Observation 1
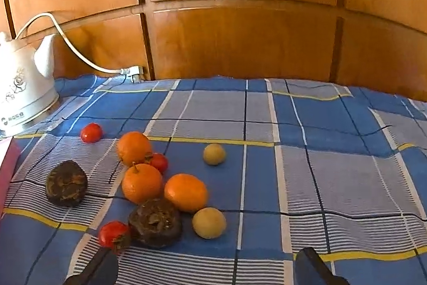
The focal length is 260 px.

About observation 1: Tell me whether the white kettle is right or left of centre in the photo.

Left.

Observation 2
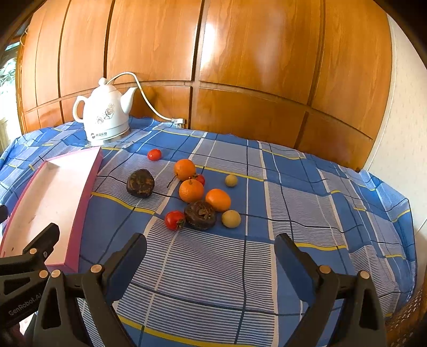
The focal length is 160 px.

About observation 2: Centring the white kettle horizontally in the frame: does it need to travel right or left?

Right.

